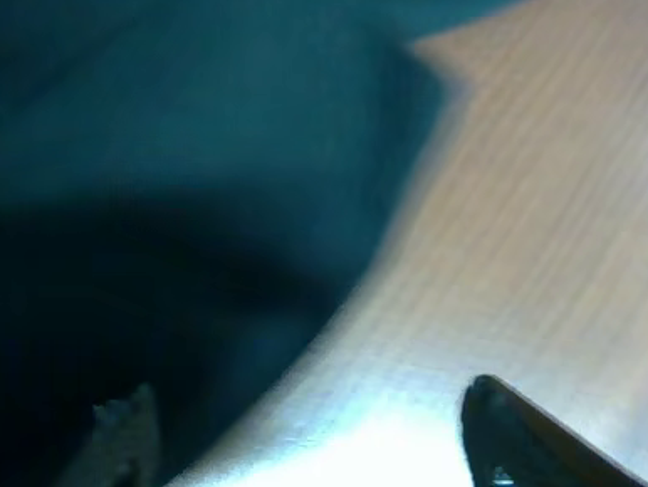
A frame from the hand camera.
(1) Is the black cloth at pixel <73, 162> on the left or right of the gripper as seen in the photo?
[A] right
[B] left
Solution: B
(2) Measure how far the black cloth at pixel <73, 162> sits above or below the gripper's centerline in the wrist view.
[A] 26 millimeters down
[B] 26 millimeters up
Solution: B
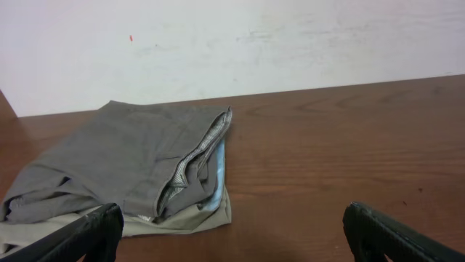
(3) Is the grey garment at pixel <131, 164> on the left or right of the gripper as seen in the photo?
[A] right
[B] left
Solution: B
